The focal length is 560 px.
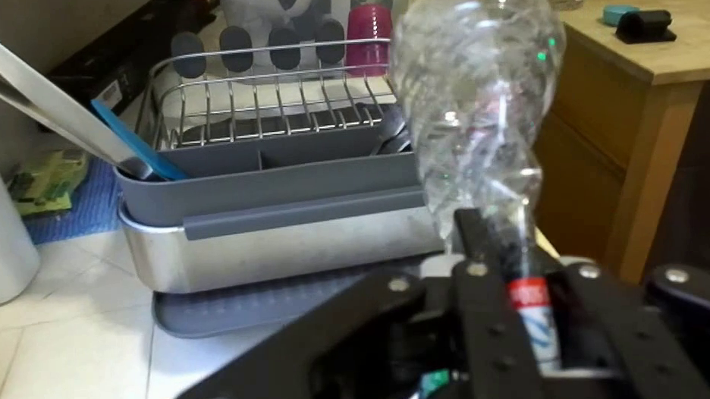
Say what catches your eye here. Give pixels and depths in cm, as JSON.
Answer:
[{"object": "long gray-and-silver dish rack", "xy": [302, 191], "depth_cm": 42.9}]

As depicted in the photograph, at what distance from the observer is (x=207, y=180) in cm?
40.5

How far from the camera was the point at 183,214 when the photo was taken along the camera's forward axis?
41.9cm

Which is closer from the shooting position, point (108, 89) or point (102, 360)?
point (102, 360)

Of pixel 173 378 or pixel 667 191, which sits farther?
pixel 667 191

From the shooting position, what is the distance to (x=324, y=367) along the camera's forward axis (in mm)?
97

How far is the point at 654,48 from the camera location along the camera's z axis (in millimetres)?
1012

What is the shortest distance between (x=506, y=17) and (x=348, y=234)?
1.001 feet

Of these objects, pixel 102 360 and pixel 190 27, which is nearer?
pixel 102 360

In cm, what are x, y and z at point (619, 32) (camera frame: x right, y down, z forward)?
(51.9, -32.7, 106.2)

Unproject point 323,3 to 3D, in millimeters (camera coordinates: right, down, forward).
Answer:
(-50, -317, 895)

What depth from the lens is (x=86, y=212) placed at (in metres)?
0.66

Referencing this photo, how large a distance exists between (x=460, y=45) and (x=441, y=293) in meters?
0.08

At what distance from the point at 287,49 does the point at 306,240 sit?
1.290ft

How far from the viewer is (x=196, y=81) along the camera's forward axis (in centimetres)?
76.3

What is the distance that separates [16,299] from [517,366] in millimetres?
583

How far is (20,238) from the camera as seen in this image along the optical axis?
54.6cm

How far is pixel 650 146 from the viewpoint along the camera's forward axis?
104.7cm
